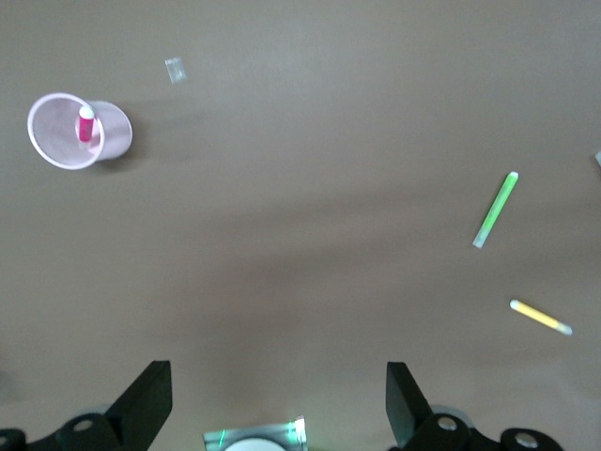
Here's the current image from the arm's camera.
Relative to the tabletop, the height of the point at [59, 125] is 48 mm.
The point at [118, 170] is 0 mm above the tabletop.
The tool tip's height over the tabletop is 429 mm.
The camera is 569 mm above the tabletop.
